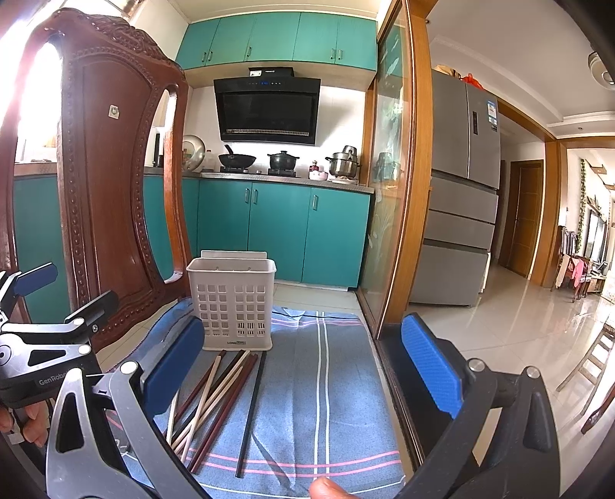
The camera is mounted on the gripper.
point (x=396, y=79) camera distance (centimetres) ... 110.4
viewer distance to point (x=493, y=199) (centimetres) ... 136.7
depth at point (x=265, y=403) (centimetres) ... 27.4
